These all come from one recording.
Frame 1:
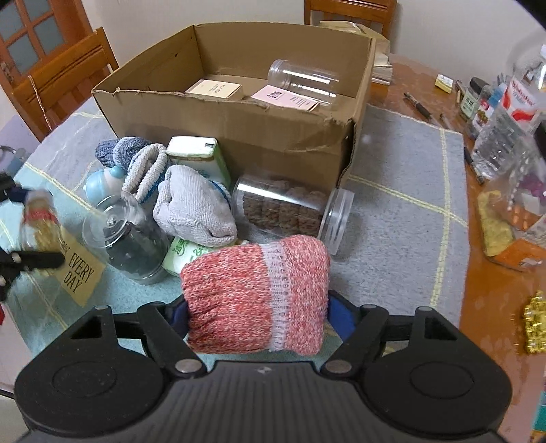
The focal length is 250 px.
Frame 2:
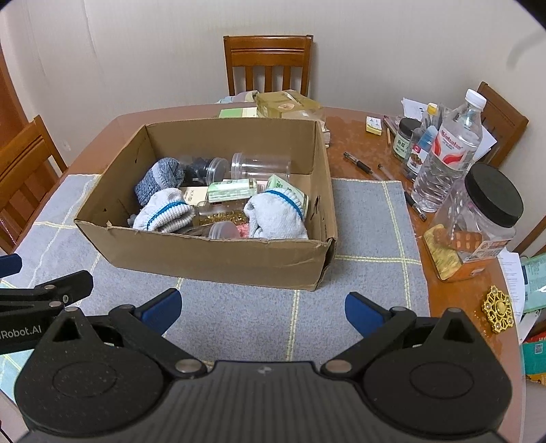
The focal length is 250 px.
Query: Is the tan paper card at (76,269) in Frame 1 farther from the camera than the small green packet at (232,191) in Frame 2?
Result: nope
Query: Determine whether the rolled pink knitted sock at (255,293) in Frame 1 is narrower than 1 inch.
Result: nope
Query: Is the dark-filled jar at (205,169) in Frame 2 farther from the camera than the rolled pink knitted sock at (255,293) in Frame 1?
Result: yep
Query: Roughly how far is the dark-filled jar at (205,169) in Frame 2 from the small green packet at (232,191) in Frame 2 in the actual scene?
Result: 3.6 inches
